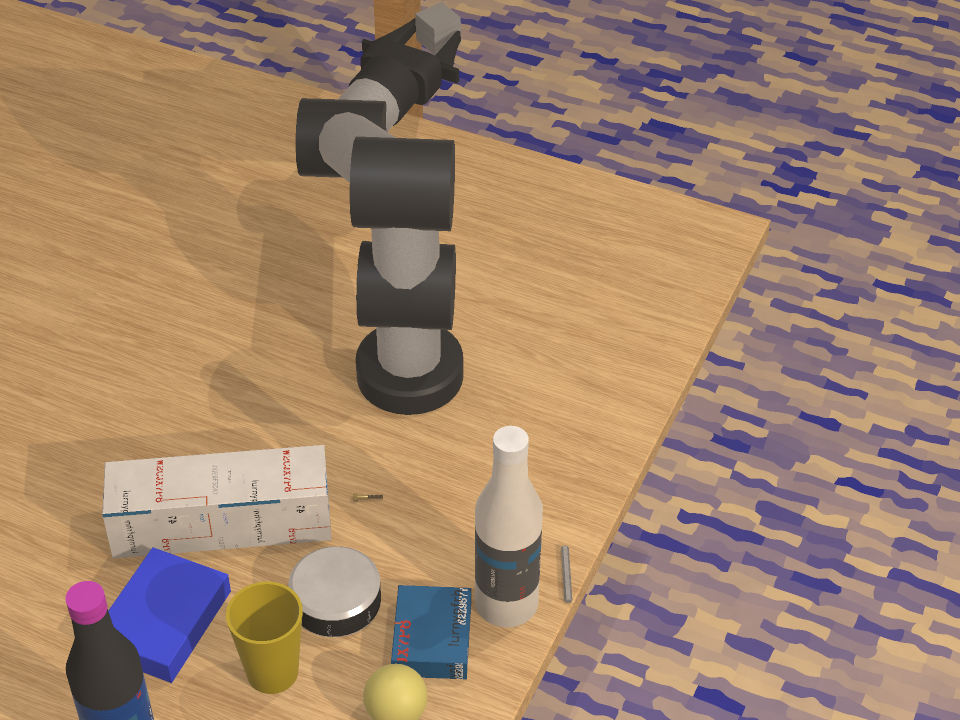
As the crow flies, the block near (436, 26) to the bottle near (508, 535) is 0.76 meters.
From the look of it, the box near (216, 501) is 1.66 meters from the camera.
The bottle near (508, 535) has a depth from the camera of 1.54 meters.
In camera coordinates, the block near (436, 26) has a depth of 2.06 meters.
Straight-line distance, the surface at (443, 256) to the box near (216, 501): 0.33 meters.
For the surface at (610, 392) versus the surface at (790, 381), the deeper object is the surface at (790, 381).
The surface at (401, 481) sits 1.76 meters from the camera.
